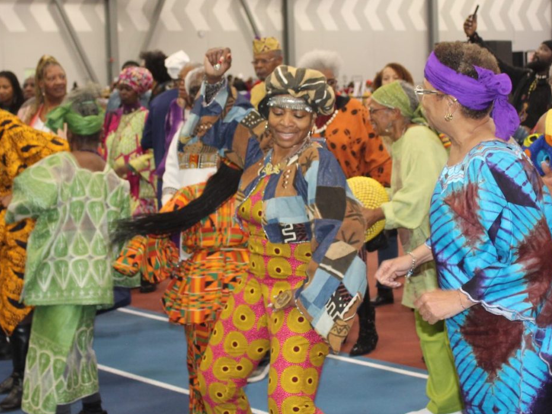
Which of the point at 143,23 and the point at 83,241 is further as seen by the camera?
the point at 143,23

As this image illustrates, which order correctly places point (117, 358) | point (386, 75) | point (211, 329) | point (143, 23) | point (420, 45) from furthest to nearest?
point (420, 45) → point (143, 23) → point (386, 75) → point (117, 358) → point (211, 329)

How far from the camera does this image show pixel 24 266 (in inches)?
231

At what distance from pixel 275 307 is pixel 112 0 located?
18.5 meters

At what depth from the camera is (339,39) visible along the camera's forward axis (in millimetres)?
24857

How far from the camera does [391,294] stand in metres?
8.98

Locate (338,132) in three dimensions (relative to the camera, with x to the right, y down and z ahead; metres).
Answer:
(0.42, -0.50, 7.20)

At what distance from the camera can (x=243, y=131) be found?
4900mm

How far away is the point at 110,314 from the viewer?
8909 mm

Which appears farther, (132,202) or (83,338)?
(132,202)

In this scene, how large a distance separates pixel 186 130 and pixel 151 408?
5.71 feet

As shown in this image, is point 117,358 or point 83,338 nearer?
point 83,338

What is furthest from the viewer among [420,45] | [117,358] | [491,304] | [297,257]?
[420,45]

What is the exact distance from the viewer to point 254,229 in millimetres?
4189

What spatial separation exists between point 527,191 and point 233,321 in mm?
1409

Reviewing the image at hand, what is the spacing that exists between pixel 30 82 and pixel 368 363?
7.27 metres

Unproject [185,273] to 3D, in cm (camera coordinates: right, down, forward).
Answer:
(-40, 30, 479)

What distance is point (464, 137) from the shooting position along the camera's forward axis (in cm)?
342

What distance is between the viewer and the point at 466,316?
11.0 feet

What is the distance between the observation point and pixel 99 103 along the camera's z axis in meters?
5.62

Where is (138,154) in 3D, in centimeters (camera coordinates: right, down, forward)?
(-117, -44, 916)

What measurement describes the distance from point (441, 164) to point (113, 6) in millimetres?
17235

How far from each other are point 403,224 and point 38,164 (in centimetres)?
185
